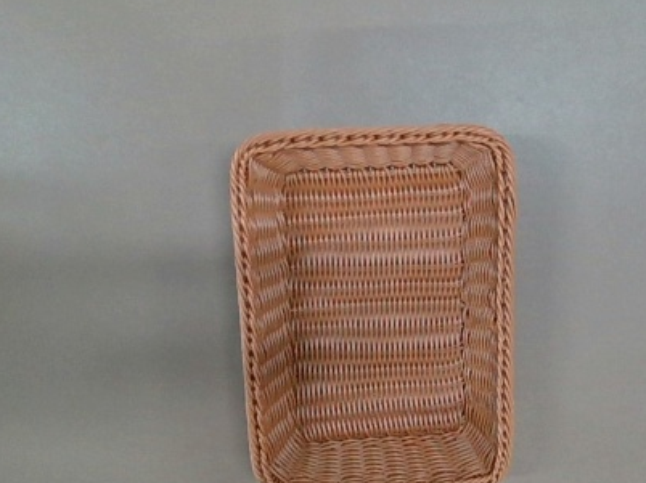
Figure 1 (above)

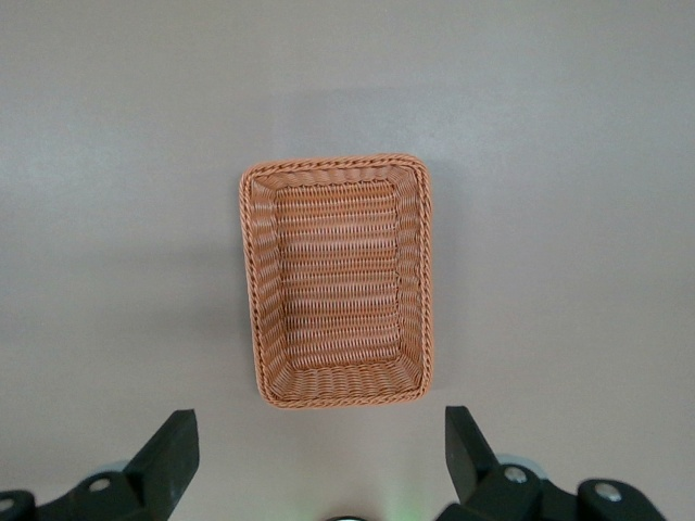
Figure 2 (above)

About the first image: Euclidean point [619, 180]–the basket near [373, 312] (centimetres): 27
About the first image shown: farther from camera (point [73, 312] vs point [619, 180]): point [73, 312]
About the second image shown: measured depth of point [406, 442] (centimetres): 67
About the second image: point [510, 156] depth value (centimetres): 59
